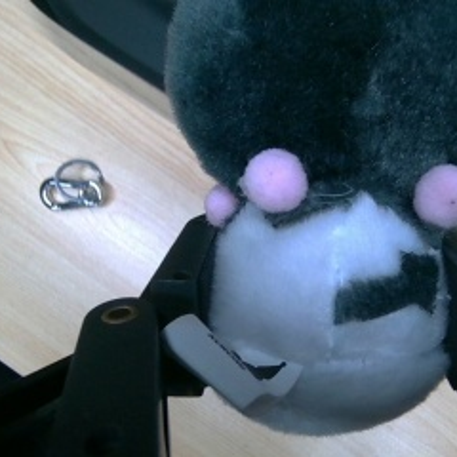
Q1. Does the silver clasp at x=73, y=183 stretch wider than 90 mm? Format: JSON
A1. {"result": false}

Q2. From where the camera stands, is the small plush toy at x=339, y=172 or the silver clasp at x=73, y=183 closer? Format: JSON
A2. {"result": "small plush toy"}

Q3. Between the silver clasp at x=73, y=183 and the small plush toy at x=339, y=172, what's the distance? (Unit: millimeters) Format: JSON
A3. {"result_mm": 268}

